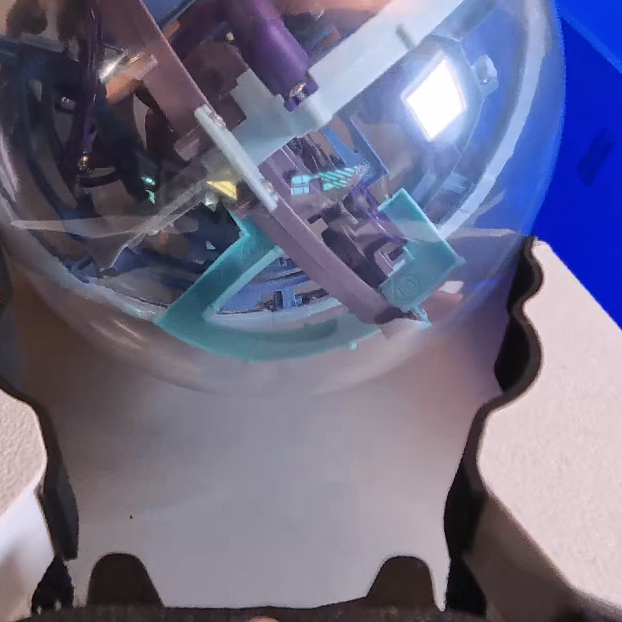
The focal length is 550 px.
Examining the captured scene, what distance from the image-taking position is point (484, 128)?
0.362 ft

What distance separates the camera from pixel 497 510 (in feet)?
0.23

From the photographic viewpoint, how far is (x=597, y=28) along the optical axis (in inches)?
13.48

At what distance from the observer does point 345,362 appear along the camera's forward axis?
127 millimetres

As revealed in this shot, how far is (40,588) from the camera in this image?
6.42 inches

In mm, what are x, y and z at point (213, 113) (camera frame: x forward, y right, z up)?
(101, -19, 38)

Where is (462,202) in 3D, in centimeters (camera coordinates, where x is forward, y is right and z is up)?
(11.4, 3.0, 2.3)

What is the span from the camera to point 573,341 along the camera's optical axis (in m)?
0.10

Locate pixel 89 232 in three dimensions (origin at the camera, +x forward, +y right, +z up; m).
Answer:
(0.111, -0.047, 0.017)

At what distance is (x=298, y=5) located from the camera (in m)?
0.10

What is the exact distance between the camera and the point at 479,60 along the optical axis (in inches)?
4.20

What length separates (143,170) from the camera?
0.11 metres
